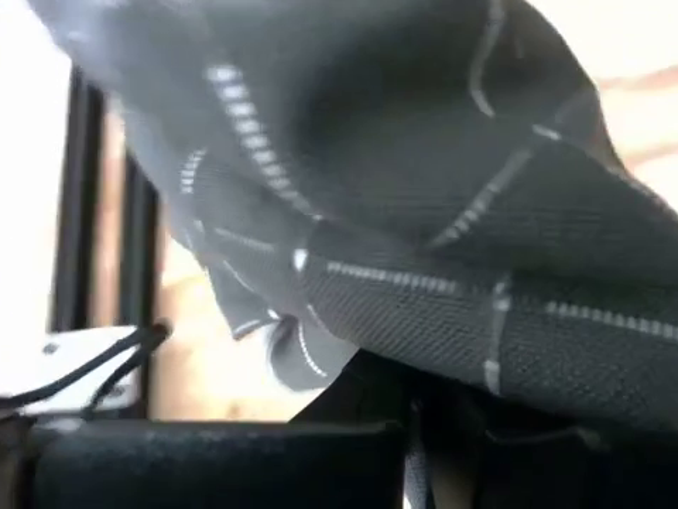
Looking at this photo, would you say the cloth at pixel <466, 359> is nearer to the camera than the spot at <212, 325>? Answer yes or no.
yes
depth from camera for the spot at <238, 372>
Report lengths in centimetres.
30.9
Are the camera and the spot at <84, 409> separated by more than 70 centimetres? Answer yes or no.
no
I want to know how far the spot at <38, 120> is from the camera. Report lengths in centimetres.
40.7
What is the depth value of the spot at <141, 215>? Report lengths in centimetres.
34.8
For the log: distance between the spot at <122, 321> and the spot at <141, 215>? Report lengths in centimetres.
7.9
